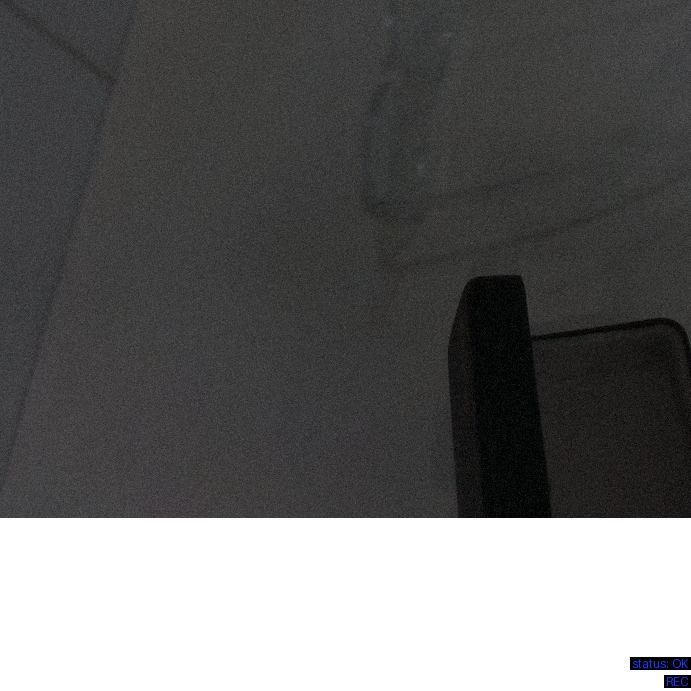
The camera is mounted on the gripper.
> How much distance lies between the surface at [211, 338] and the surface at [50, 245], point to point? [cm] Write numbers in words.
Sixteen centimetres.
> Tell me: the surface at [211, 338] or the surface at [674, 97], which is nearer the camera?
The surface at [674, 97].
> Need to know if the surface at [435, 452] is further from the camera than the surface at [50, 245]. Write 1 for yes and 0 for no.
0
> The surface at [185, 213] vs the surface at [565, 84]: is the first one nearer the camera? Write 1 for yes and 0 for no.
0
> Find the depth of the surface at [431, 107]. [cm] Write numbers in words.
Thirty-seven centimetres.
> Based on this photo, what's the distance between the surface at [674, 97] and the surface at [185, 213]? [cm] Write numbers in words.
Twenty-nine centimetres.
